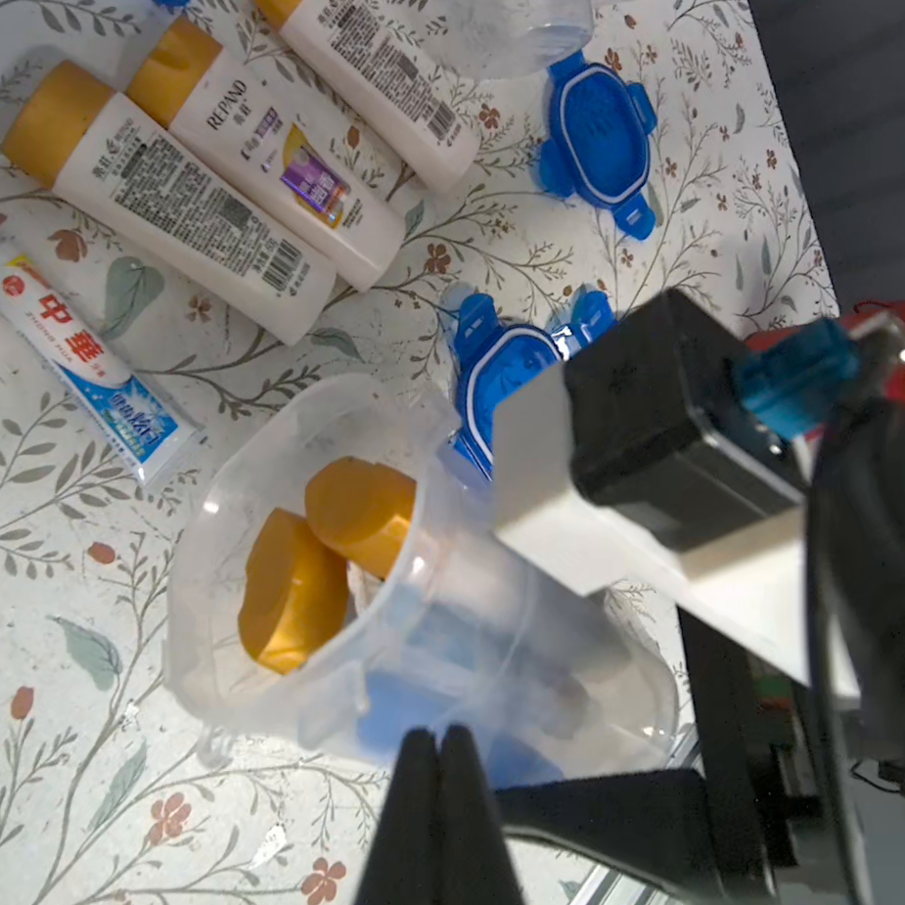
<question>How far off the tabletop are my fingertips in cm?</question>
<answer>The tips are 18.0 centimeters up.</answer>
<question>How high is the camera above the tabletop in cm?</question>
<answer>The camera is at 26.3 centimeters.</answer>
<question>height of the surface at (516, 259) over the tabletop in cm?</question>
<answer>Its height is 0.0 centimeters.</answer>
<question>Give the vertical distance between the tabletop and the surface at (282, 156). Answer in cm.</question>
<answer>Its height is 2.5 centimeters.</answer>
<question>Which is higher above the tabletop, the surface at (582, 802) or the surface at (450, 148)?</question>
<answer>It's the surface at (582, 802).</answer>
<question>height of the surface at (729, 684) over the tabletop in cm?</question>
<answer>Its height is 17.7 centimeters.</answer>
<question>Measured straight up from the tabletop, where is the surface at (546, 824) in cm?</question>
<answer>Its height is 14.4 centimeters.</answer>
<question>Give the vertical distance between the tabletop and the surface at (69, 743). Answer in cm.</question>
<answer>Its height is 0.0 centimeters.</answer>
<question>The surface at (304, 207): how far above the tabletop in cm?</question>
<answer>It's 2.3 centimeters up.</answer>
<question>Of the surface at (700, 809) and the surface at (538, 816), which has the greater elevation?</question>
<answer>It's the surface at (700, 809).</answer>
